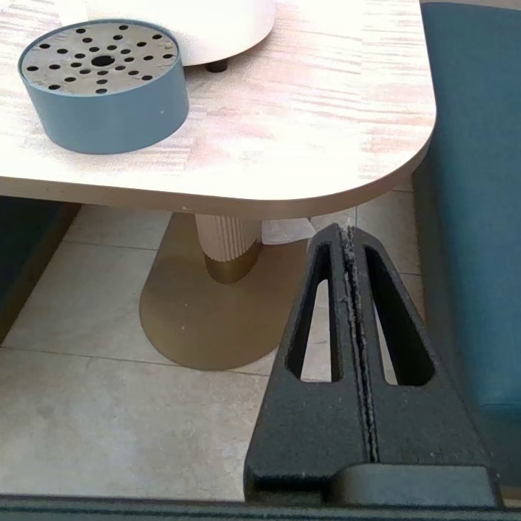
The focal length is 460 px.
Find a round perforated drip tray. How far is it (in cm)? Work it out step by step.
Position in the image: (94, 58)
Endpoints: (23, 58), (178, 58)
Size in the image = 178 − 23 = 155 px
Real size ≈ 12.0 cm
Distance = focal length × real size ÷ size in the image = 460 × 12.0 ÷ 155 = 35.6 cm
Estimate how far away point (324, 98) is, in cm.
41.8
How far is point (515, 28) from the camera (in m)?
1.201
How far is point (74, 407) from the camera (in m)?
0.957
